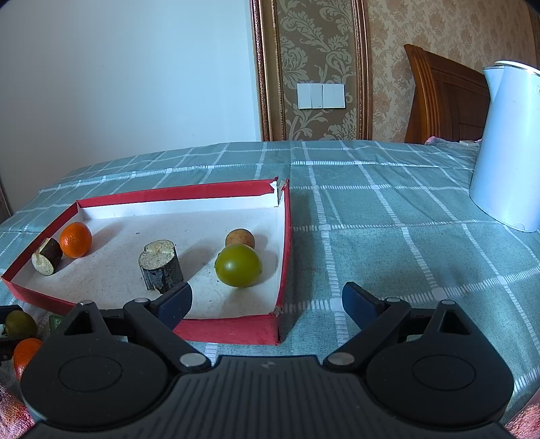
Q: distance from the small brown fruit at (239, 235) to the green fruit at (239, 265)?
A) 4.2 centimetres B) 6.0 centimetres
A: A)
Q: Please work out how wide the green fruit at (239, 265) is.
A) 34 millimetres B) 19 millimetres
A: A)
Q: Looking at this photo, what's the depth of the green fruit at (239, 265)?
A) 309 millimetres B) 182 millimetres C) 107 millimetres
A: B)
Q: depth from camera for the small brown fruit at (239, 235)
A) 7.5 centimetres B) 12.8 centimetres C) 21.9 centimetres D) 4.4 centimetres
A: C)
